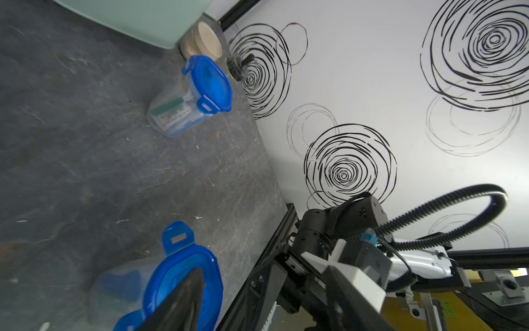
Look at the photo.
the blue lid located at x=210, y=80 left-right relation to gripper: Left
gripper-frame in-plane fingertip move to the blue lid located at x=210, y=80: Left by 0.08 meters / up by 0.07 meters
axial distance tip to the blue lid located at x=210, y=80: 0.26 meters
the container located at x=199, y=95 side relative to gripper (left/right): Left
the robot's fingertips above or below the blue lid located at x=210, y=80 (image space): Below
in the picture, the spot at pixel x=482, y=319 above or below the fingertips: Below
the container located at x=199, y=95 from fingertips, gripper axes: Left by 0.10 meters / up by 0.05 meters / forward by 0.23 meters
